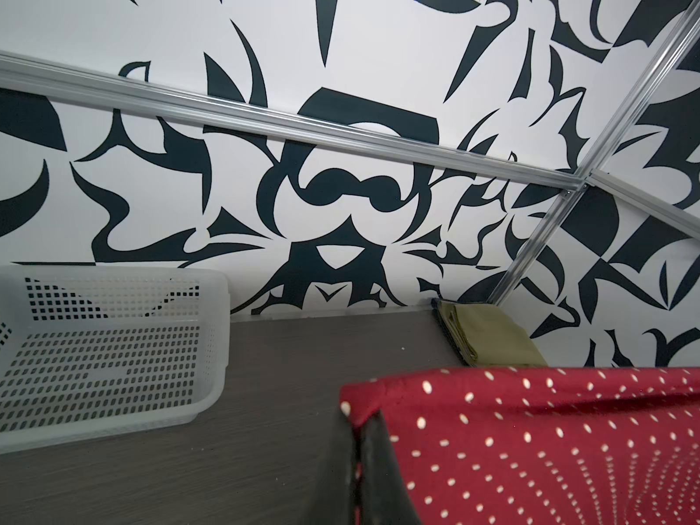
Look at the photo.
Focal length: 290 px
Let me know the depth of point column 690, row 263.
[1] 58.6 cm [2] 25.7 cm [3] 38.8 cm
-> 1
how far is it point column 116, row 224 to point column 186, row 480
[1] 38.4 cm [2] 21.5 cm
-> 1
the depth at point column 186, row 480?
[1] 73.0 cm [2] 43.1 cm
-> 2
